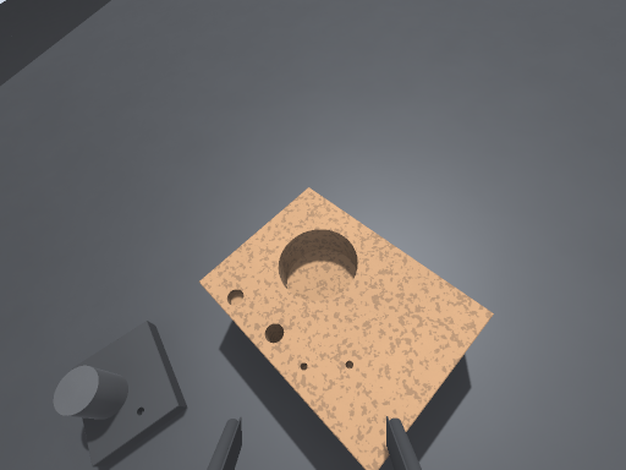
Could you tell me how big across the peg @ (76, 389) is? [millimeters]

31 mm

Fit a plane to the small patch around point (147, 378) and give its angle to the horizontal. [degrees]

0 deg

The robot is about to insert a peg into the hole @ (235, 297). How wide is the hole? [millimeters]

11 mm

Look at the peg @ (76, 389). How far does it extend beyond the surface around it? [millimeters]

34 mm

